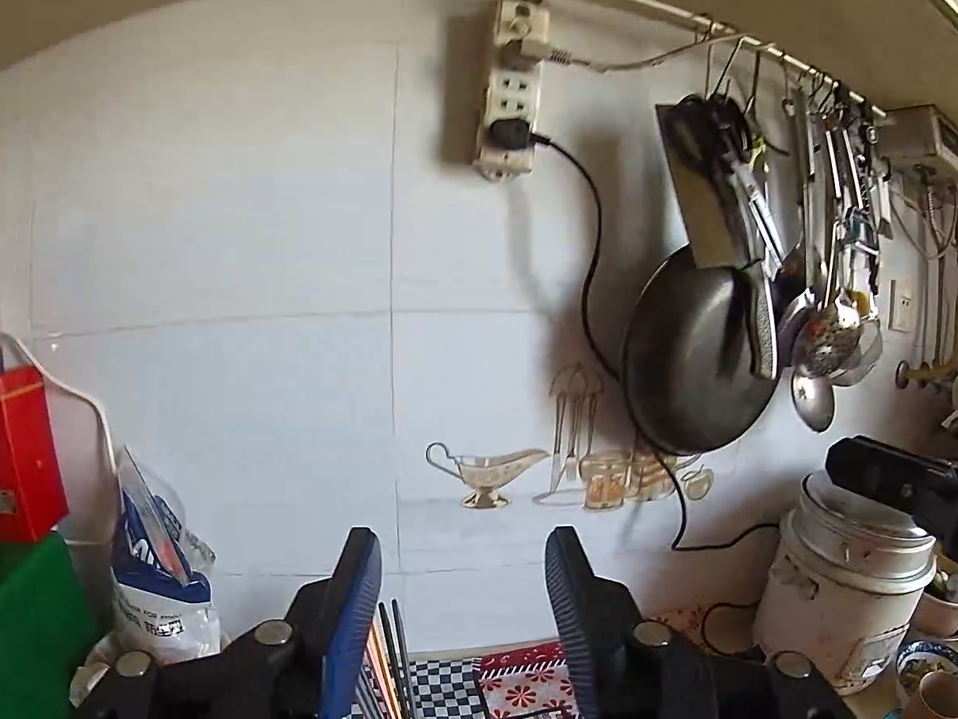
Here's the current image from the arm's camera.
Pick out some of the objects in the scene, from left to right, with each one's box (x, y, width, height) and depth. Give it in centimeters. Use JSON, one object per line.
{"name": "white plastic bag", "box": [112, 448, 109, 216], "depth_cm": 37.8}
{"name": "black frying pan", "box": [621, 250, 157, 203], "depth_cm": 44.7}
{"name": "white rice cooker", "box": [753, 471, 183, 224], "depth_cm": 41.9}
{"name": "metal ladle", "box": [791, 371, 44, 62], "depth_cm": 50.4}

